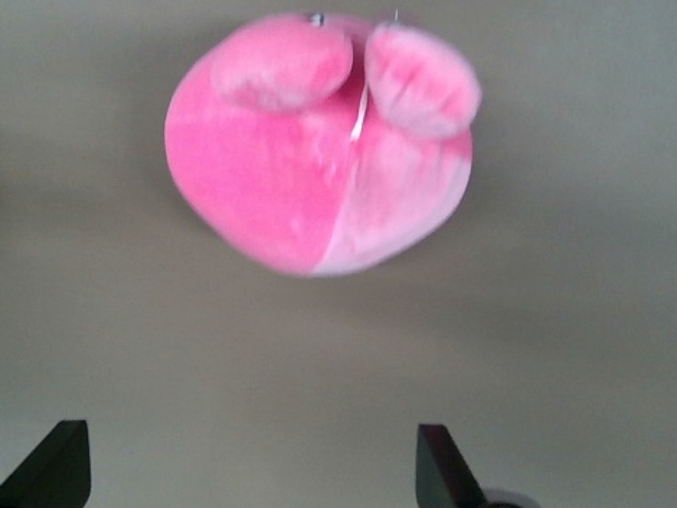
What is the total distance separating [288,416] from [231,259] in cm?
15.6

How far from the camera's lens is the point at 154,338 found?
0.46 metres

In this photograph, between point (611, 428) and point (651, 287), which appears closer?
point (651, 287)

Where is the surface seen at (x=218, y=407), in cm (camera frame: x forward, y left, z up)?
(48.9, 10.7, -13.6)

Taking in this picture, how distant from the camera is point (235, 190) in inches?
11.54

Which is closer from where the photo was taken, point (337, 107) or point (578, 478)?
point (337, 107)

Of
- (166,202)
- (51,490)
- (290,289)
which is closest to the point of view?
(51,490)

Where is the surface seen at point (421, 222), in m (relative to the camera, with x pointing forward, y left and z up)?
(0.319, -0.046, 0.018)

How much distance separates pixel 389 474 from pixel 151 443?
0.22 meters

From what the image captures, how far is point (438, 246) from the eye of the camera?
0.44 meters

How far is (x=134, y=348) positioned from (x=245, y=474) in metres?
0.16

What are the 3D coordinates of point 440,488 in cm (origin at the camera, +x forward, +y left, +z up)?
(12.7, -2.2, -5.2)

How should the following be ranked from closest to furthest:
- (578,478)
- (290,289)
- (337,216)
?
(337,216)
(290,289)
(578,478)

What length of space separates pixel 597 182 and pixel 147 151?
335 millimetres

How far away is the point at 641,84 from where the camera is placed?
40.2 cm

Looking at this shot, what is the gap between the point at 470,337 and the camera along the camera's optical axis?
1.550 ft

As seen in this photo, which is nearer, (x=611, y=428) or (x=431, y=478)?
(x=431, y=478)

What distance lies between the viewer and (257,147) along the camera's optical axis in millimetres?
271

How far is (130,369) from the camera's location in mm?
471

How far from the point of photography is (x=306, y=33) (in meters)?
0.21

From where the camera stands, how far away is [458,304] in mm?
460

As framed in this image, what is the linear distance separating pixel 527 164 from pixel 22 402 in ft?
1.54

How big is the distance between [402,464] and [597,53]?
373mm
